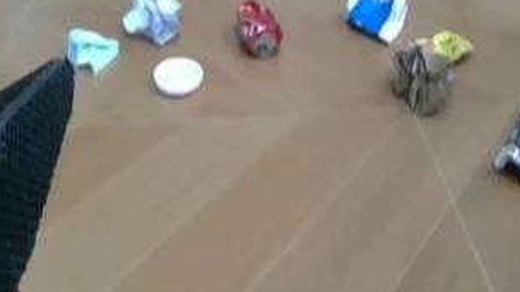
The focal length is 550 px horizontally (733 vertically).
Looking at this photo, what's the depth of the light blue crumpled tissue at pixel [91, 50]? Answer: About 110.2 centimetres.
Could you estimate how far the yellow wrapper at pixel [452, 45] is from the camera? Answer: About 111.2 centimetres.
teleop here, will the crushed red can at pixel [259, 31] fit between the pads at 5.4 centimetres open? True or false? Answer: False.
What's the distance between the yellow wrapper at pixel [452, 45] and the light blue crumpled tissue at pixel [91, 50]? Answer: About 72.6 centimetres.
